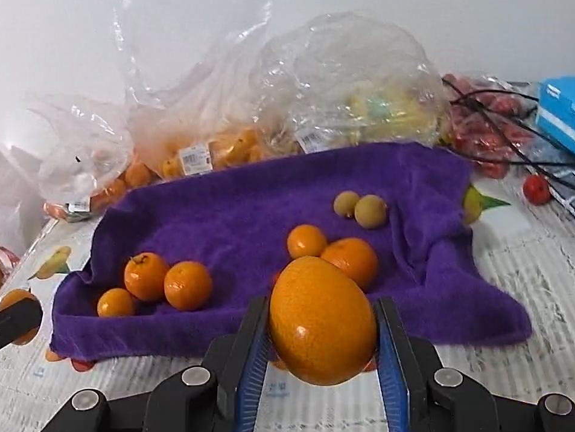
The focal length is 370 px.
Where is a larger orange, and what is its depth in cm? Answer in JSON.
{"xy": [323, 331], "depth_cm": 9.8}
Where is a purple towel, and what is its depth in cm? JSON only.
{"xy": [232, 219], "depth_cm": 37.9}
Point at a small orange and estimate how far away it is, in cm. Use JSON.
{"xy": [189, 285], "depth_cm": 27.3}
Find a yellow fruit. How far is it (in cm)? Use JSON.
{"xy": [370, 208], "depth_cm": 31.0}
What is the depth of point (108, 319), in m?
0.25
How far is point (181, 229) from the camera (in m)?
0.39
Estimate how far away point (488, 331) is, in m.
0.21
